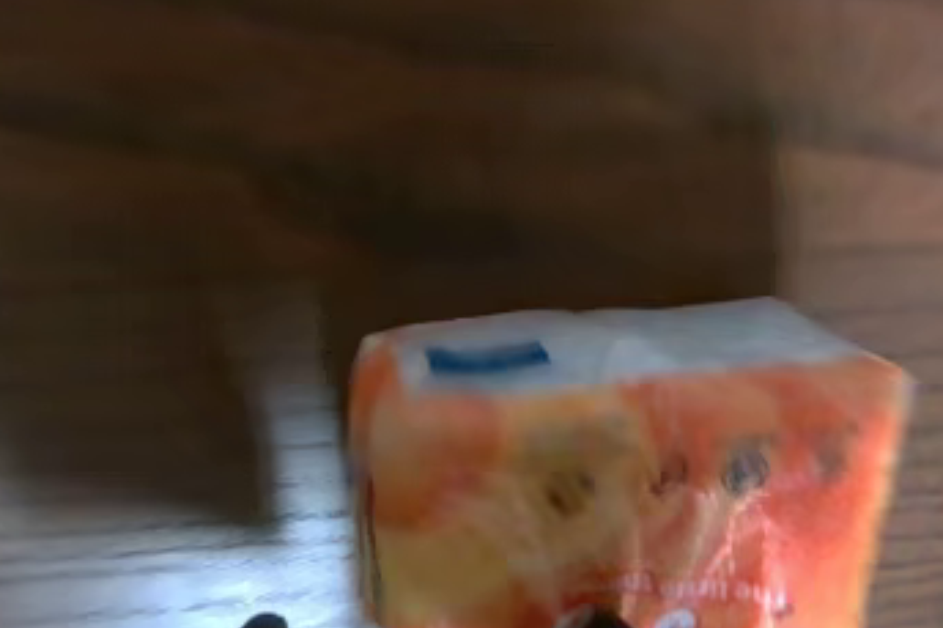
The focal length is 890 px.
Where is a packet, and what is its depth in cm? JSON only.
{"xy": [623, 462], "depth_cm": 8.0}
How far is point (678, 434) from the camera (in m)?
0.080
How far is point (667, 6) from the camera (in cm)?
9.6
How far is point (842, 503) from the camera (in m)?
0.087
